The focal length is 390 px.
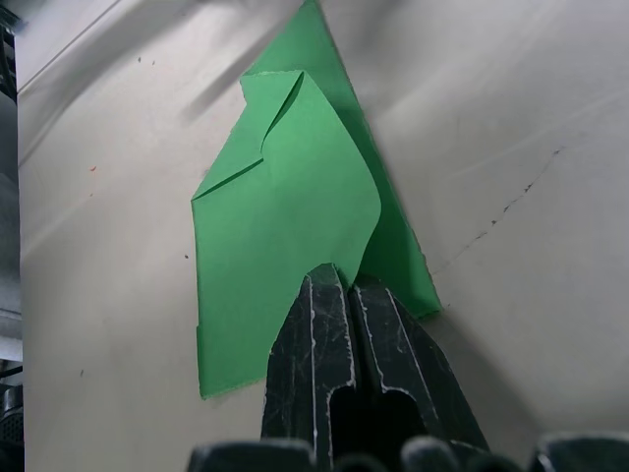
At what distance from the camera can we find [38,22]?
0.294 meters

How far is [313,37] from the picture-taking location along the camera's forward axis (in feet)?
0.450

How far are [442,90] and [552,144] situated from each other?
0.103 ft

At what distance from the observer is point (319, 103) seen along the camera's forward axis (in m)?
0.121

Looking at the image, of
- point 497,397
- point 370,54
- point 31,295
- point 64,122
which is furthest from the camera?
point 64,122

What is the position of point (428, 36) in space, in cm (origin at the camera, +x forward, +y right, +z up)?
(11.1, 3.3, 5.7)

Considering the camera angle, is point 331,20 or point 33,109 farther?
point 33,109

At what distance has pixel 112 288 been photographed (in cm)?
14.0

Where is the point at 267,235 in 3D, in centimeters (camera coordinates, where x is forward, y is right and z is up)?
(11.8, -1.4, -0.1)

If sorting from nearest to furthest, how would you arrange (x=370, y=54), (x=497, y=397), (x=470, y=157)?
(x=497, y=397) < (x=470, y=157) < (x=370, y=54)

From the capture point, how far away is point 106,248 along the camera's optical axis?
0.151m

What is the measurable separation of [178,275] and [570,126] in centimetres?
11.8

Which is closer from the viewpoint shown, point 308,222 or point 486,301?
point 486,301

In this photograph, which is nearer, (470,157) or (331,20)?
(470,157)

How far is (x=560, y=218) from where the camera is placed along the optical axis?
0.078 meters

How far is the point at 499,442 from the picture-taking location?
0.070 meters

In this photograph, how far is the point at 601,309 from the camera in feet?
0.228

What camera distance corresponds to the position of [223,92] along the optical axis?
0.152 m

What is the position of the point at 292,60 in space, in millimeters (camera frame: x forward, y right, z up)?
(138, -8, 62)

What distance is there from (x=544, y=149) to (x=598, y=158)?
0.034 ft

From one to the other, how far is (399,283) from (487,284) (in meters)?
0.019

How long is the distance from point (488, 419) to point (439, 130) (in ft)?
0.221

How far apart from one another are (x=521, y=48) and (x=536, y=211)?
47 millimetres
